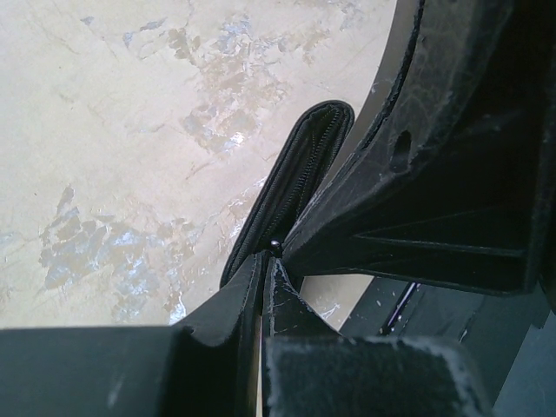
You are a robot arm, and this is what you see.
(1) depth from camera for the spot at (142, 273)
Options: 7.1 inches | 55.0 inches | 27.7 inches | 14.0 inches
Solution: 14.0 inches
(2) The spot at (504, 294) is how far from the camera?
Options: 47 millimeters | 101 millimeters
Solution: 101 millimeters
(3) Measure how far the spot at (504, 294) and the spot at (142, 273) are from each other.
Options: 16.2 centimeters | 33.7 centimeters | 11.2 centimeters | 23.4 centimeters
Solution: 33.7 centimeters
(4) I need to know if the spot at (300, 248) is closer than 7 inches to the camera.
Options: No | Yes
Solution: Yes
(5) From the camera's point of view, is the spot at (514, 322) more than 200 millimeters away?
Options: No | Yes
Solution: Yes
